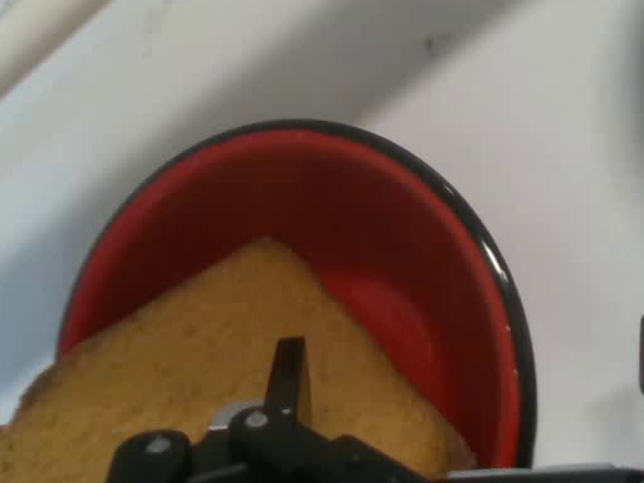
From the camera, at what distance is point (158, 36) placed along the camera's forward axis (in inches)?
13.03

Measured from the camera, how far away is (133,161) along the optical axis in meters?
0.326

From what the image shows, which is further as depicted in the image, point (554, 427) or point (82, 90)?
point (82, 90)

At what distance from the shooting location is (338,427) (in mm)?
223

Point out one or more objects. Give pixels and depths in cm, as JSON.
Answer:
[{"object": "white table", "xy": [345, 36], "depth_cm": 29.1}, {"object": "red bowl", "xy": [431, 235], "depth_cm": 22.0}]

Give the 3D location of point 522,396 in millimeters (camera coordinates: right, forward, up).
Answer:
(52, 197, -40)

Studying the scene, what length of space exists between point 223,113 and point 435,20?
0.094 meters

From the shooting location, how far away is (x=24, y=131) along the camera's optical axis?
356 mm

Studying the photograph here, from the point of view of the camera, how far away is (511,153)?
10.09 inches

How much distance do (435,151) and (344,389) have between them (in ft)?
0.303

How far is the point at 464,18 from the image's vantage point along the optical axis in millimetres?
271

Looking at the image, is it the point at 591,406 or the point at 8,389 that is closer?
the point at 591,406

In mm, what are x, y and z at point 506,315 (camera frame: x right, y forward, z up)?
(48, 197, -19)

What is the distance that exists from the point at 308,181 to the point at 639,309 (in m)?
0.110

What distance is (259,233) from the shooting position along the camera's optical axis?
0.268m

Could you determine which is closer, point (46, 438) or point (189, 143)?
point (46, 438)

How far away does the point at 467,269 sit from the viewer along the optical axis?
0.204 m

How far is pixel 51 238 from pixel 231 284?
123 mm
